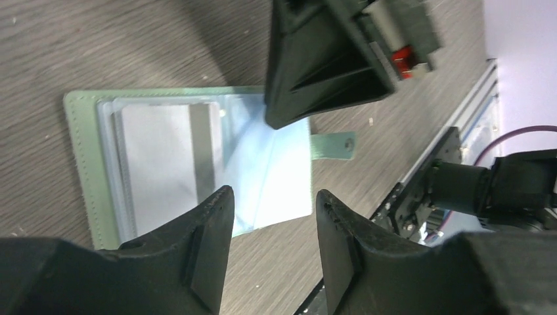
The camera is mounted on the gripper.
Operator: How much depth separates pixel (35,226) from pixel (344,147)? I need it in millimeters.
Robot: by 96 mm
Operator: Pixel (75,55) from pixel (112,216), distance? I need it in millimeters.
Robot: Around 84 mm, point to point.
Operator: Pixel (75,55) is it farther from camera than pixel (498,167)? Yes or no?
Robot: No
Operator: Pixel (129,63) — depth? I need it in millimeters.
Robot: Roughly 149 mm from the viewpoint.
